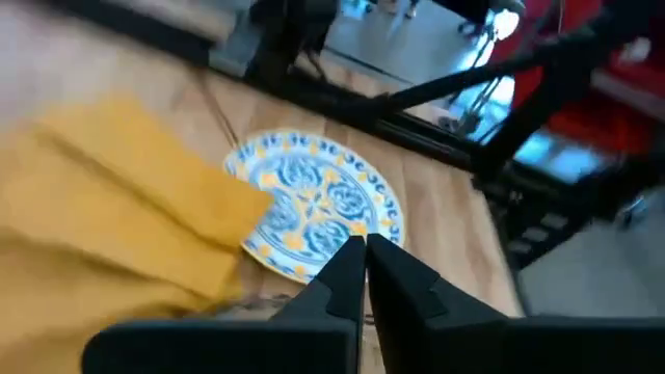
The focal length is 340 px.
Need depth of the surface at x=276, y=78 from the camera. 46.9 cm.
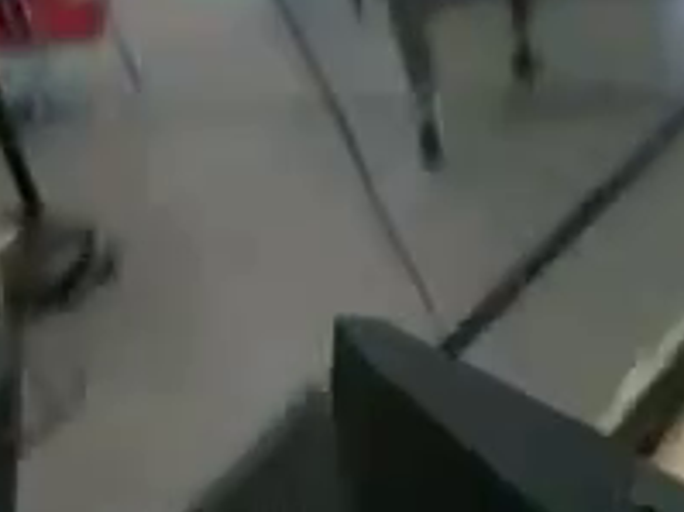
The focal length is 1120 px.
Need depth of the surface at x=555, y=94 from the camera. 316.1 cm.
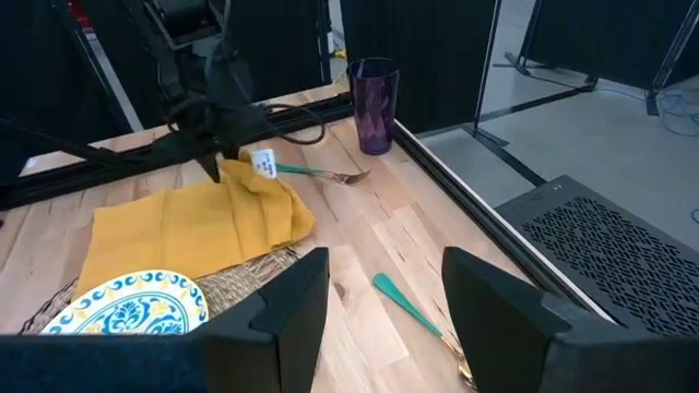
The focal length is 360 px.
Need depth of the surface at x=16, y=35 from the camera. 99.5 cm.
